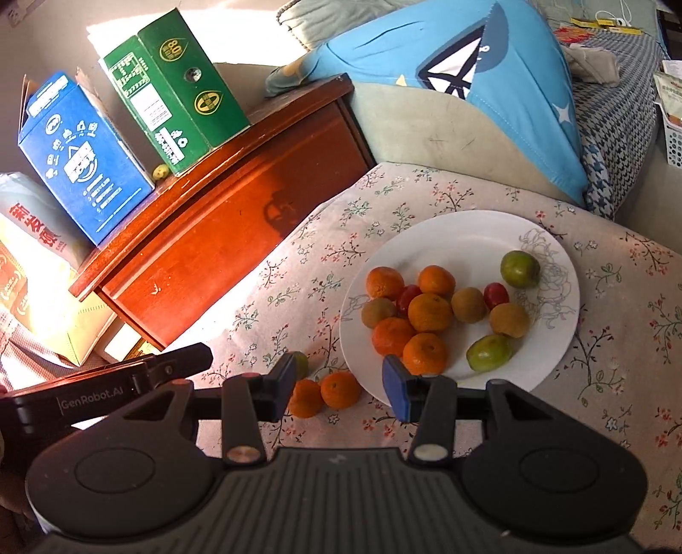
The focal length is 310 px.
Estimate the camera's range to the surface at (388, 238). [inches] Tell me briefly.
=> 13.8 inches or so.
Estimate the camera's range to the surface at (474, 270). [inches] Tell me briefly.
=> 10.1 inches or so.
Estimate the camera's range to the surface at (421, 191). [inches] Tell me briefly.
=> 14.6 inches or so.
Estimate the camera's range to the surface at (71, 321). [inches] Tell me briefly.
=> 15.2 inches or so.
